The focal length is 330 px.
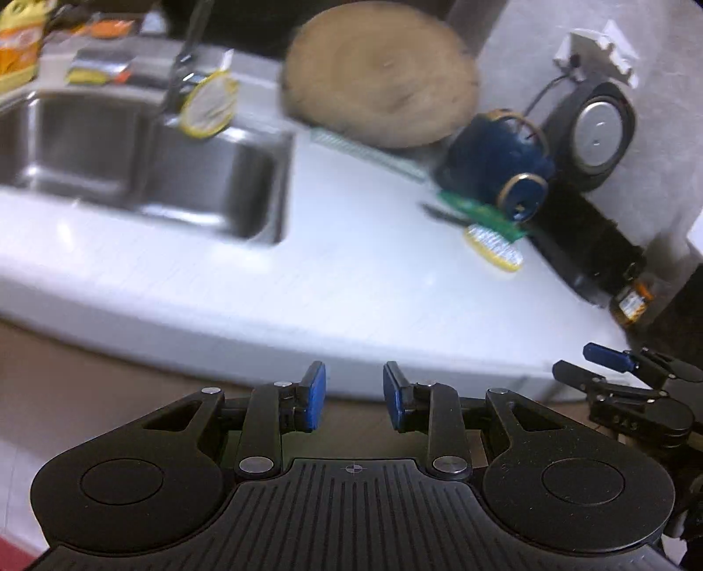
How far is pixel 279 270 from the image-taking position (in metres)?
0.252

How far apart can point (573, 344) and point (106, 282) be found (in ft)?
1.757

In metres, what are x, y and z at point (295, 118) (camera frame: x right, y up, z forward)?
(-0.116, 0.347, 0.601)

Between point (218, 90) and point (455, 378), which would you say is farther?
point (218, 90)

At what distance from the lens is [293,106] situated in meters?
0.582

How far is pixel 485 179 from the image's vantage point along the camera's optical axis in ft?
1.775

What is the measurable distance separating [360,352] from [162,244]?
16.7 centimetres

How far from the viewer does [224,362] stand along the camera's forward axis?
201mm

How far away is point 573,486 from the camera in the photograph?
4.6cm

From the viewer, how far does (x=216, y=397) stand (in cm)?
8.9

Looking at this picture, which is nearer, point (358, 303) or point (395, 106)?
point (358, 303)

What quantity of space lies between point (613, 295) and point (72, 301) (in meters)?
0.866

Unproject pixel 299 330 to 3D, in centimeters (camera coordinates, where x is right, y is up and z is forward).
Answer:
(-3.5, -2.8, 21.7)

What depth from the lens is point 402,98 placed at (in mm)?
562

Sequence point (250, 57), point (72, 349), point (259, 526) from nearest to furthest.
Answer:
point (259, 526) → point (72, 349) → point (250, 57)

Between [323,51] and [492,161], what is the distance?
1.244 feet

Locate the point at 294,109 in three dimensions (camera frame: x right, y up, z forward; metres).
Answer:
(-0.117, 0.362, 0.585)

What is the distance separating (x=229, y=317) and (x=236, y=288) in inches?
1.09

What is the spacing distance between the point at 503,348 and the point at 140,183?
0.653 metres

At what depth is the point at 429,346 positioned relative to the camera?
0.857 feet

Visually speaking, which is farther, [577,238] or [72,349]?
[577,238]

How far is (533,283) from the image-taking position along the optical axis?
19.22 inches

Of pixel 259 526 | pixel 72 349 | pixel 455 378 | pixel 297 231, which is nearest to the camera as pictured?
pixel 259 526
